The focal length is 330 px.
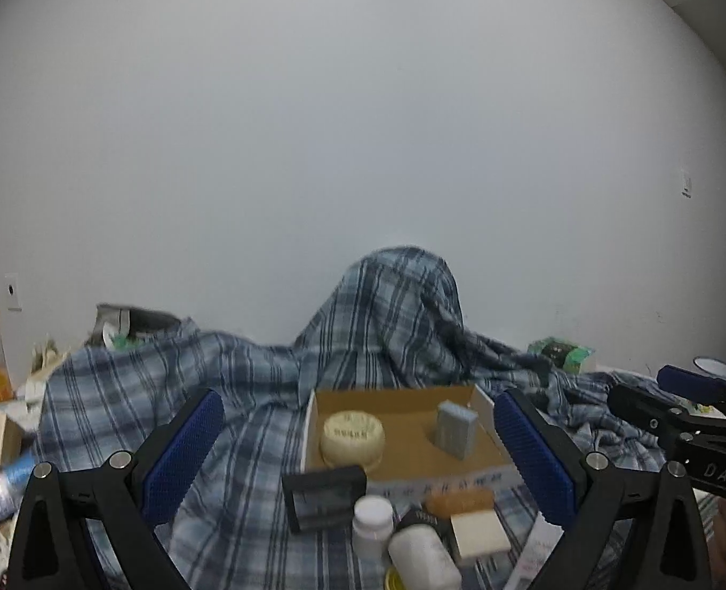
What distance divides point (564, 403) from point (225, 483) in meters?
0.476

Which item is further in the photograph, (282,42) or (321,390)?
(282,42)

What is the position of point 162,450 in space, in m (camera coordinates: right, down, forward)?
(-0.053, 0.041, 0.068)

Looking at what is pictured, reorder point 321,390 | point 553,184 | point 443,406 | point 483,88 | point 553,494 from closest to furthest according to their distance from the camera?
point 553,494 < point 443,406 < point 321,390 < point 483,88 < point 553,184

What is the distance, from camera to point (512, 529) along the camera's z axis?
0.231 meters

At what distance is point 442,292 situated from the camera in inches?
19.49

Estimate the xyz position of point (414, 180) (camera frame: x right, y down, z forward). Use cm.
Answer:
(9.7, -21.5, 58.6)

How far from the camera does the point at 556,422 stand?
39.8 cm

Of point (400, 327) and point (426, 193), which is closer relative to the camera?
point (400, 327)

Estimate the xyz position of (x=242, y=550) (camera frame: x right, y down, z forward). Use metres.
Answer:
(-0.104, 0.224, 0.208)

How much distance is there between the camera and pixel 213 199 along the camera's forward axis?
21.37 inches

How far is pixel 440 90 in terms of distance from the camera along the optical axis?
0.552m

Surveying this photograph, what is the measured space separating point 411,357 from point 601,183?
673 millimetres

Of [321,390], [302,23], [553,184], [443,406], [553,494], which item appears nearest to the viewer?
[553,494]

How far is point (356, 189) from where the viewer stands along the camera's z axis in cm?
57.6

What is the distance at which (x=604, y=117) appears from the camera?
1.970ft

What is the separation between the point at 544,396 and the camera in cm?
41.6

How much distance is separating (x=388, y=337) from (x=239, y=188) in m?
0.374

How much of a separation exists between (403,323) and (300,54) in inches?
21.15

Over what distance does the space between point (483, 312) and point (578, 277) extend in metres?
0.288

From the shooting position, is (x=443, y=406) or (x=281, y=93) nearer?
(x=443, y=406)

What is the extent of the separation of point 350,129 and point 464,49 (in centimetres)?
32.7

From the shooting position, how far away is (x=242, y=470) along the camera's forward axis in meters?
0.304
